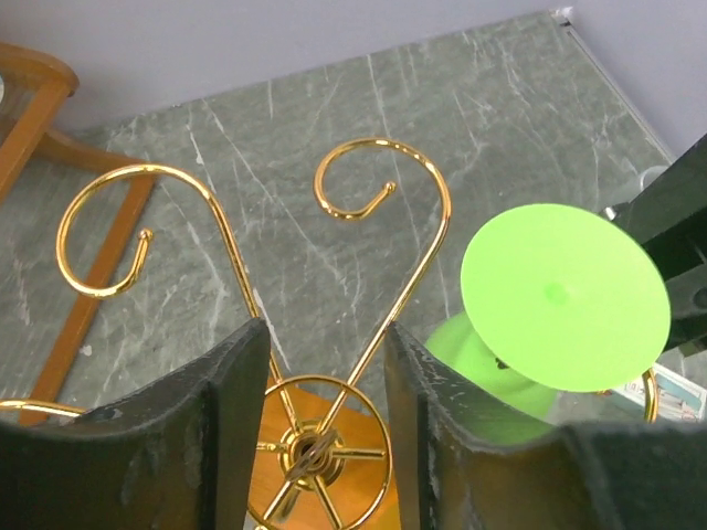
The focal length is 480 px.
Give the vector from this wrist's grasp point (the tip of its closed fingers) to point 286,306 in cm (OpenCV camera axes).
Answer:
(-6.5, 2.7, 37.2)

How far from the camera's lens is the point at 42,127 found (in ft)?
1.289

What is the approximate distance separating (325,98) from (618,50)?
480 mm

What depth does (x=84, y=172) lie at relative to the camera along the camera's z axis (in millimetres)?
549

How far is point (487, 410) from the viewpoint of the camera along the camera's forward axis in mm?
77

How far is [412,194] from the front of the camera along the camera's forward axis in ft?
1.965

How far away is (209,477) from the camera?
0.255 feet

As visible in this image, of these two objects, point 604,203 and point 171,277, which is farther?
point 604,203

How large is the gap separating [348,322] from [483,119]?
1.154 feet

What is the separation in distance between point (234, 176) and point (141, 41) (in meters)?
0.175

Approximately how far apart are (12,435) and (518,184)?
64.9 centimetres

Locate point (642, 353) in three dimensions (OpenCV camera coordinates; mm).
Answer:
(98, 30, 162)

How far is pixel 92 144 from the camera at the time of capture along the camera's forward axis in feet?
1.865

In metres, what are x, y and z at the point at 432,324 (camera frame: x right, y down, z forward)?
(0.088, 0.066, 0.534)

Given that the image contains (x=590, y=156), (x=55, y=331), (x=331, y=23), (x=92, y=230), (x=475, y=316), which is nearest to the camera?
(x=475, y=316)

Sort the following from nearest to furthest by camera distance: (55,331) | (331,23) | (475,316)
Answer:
(475,316)
(55,331)
(331,23)

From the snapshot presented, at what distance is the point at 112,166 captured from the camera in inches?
21.01

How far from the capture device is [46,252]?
19.93 inches

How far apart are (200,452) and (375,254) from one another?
0.490 metres

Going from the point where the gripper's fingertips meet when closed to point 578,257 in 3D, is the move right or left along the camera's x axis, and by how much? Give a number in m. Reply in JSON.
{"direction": "right", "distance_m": 0.094}

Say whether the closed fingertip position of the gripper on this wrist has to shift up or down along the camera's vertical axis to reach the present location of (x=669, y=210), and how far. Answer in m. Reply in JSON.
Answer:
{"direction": "up", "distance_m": 0.039}

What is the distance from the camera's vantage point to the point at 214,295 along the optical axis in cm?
51.4

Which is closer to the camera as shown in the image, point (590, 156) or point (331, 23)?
point (331, 23)

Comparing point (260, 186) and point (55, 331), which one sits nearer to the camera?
point (55, 331)

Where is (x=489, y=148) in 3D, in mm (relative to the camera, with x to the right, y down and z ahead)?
(183, -157, 644)

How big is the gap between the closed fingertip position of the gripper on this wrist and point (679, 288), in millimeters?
131

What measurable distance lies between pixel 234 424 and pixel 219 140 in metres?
0.553
